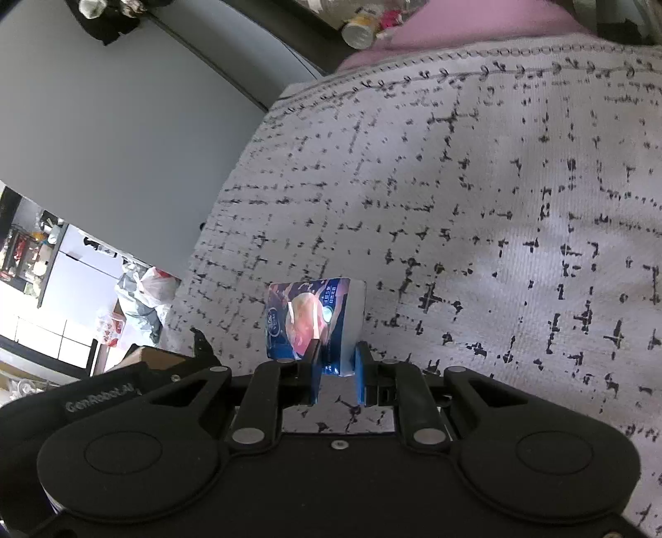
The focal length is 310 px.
[request] The spot at pixel (156, 120) or the spot at pixel (562, 297): which one is nearer the camera?
(A) the spot at pixel (562, 297)
(B) the spot at pixel (156, 120)
[reply] (A)
[request] The spot at pixel (248, 412) or the spot at pixel (356, 330): which one is nearer the camera?
(A) the spot at pixel (248, 412)
(B) the spot at pixel (356, 330)
[reply] (A)
[request] The spot at pixel (155, 217) or the spot at pixel (411, 28): which one is nearer the camera?
(A) the spot at pixel (155, 217)
(B) the spot at pixel (411, 28)
[reply] (B)
